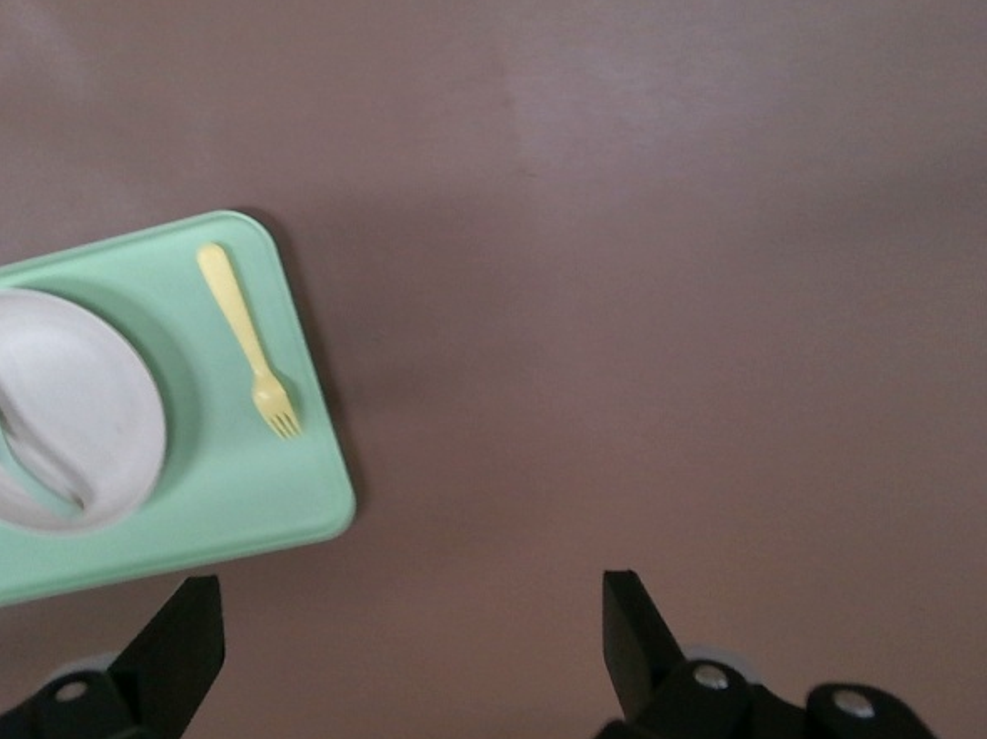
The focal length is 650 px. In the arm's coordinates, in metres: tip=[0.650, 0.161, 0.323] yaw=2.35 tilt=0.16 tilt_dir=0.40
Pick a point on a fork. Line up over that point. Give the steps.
Fork: pixel (271, 400)
Where the gripper would land: (463, 310)
Gap right in the picture ≈ -0.145 m
Gap up in the picture ≈ -0.067 m
Picture right, in the arm's axes = (cos(yaw), sin(yaw)) = (cos(2.35), sin(2.35)) = (-0.703, 0.711)
Picture up, in the arm's axes = (-sin(yaw), cos(yaw)) = (-0.711, -0.703)
Move = gap right × picture right + gap up × picture up = -0.145 × (-0.703, 0.711) + (-0.067) × (-0.711, -0.703) = (0.150, -0.056) m
Goal = tip + move = (0.650, 0.161) + (0.150, -0.056) = (0.800, 0.105) m
Distance to move = √(0.150² + (-0.056)²) = 0.160 m
Already lined up (within 0.02 m)? 0.160 ≥ 0.02, so no
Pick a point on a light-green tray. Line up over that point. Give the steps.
Light-green tray: pixel (241, 492)
Where the gripper would land: (463, 310)
Gap right in the picture ≈ -0.179 m
Gap up in the picture ≈ -0.148 m
Picture right, in the arm's axes = (cos(yaw), sin(yaw)) = (cos(2.35), sin(2.35)) = (-0.703, 0.711)
Picture up, in the arm's axes = (-sin(yaw), cos(yaw)) = (-0.711, -0.703)
Move = gap right × picture right + gap up × picture up = -0.179 × (-0.703, 0.711) + (-0.148) × (-0.711, -0.703) = (0.231, -0.023) m
Goal = tip + move = (0.650, 0.161) + (0.231, -0.023) = (0.881, 0.138) m
Distance to move = √(0.231² + (-0.023)²) = 0.232 m
Already lined up (within 0.02 m)? 0.232 ≥ 0.02, so no
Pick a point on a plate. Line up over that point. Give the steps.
Plate: pixel (74, 392)
Where the gripper would land: (463, 310)
Gap right in the picture ≈ -0.301 m
Gap up in the picture ≈ -0.063 m
Picture right, in the arm's axes = (cos(yaw), sin(yaw)) = (cos(2.35), sin(2.35)) = (-0.703, 0.711)
Picture up, in the arm's axes = (-sin(yaw), cos(yaw)) = (-0.711, -0.703)
Move = gap right × picture right + gap up × picture up = -0.301 × (-0.703, 0.711) + (-0.063) × (-0.711, -0.703) = (0.256, -0.170) m
Goal = tip + move = (0.650, 0.161) + (0.256, -0.170) = (0.906, -0.009) m
Distance to move = √(0.256² + (-0.170)²) = 0.307 m
Already lined up (within 0.02 m)? 0.307 ≥ 0.02, so no
